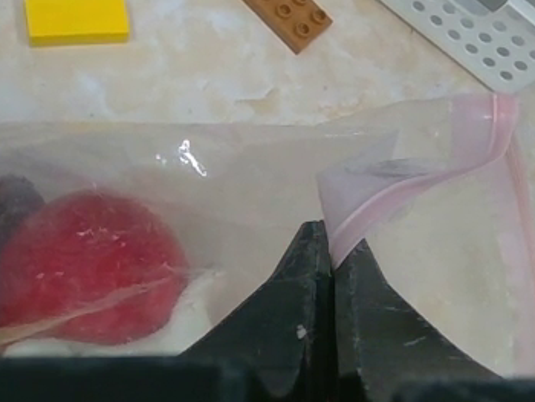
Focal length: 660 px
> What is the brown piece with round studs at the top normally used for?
Building things with toy bricks
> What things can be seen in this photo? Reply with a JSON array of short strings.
["clear bag with a pink seal", "round red object", "dark object", "white object", "yellow block", "brown studded toy brick", "white item with holes", "black gripper jaws", "pale mottled surface"]
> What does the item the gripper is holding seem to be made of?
It seems to be made of thin, clear plastic.
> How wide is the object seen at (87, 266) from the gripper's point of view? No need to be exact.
~8 cm
